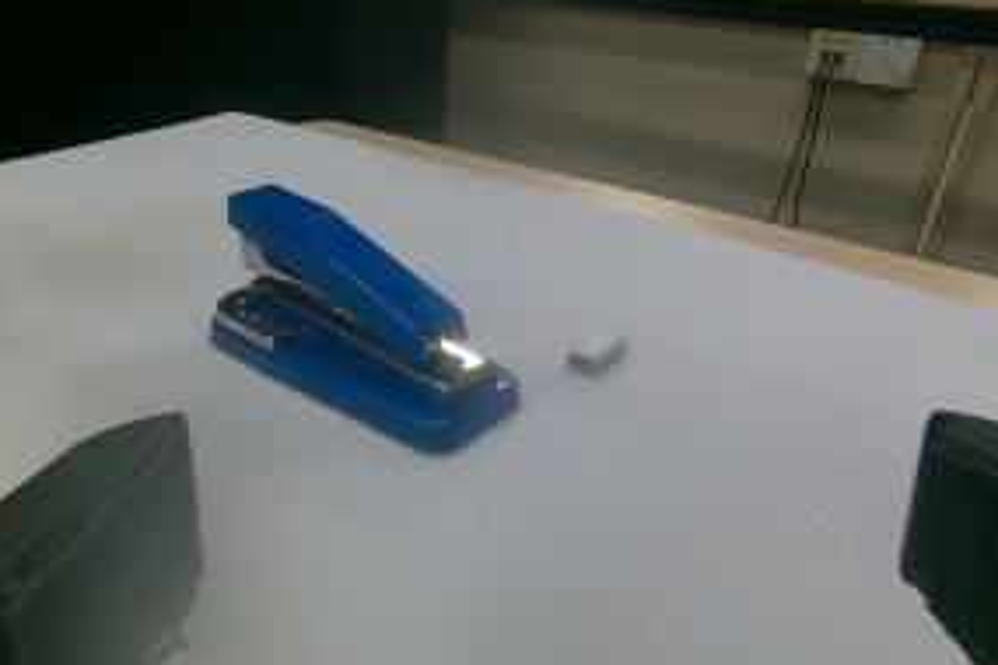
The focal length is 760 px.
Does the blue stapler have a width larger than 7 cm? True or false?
false
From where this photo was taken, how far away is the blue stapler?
about 28.9 cm
